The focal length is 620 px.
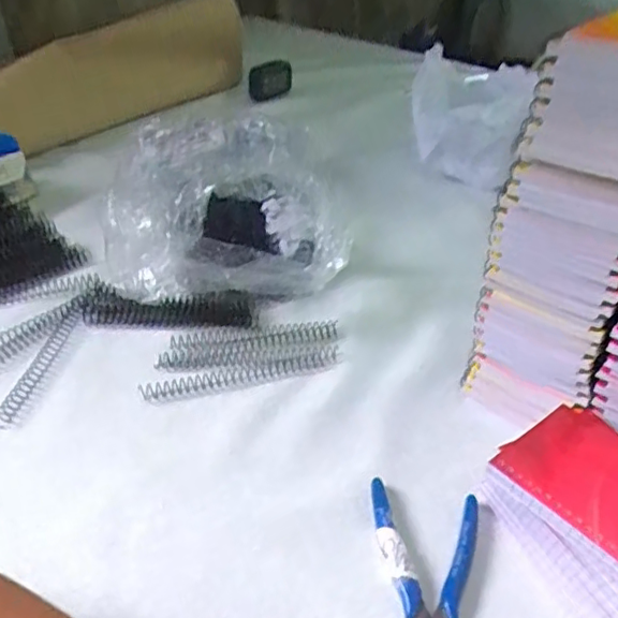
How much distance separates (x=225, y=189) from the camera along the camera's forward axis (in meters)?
0.573

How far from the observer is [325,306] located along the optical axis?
0.591m

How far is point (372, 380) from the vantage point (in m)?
0.518

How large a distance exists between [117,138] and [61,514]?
1.850 feet

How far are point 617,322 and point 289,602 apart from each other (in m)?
0.264

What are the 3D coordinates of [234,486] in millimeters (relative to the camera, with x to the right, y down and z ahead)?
(-53, 127, 444)

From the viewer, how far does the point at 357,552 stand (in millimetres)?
389

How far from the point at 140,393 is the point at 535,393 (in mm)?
302

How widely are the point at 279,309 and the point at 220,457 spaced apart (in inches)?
6.43

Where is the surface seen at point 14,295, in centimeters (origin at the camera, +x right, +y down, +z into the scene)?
(-27.9, -1.3, 58.7)

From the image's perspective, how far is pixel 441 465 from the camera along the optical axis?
46.0cm

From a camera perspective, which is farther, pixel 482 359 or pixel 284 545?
pixel 482 359

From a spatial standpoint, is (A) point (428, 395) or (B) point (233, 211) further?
(B) point (233, 211)

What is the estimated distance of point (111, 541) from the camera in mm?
402

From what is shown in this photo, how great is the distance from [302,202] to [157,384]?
0.234m

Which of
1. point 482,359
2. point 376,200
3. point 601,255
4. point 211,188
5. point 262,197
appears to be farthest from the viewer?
point 376,200

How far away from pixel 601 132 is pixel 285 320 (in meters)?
0.307

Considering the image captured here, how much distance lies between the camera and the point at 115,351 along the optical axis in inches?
20.96

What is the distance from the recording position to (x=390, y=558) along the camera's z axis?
0.379m

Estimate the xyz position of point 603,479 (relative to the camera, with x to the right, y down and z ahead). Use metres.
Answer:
(0.172, 0.099, 0.361)

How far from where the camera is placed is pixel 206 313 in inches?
21.83

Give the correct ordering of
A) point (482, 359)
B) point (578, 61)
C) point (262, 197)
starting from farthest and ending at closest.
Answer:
point (262, 197)
point (482, 359)
point (578, 61)

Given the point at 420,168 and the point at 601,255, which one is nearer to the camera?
the point at 601,255
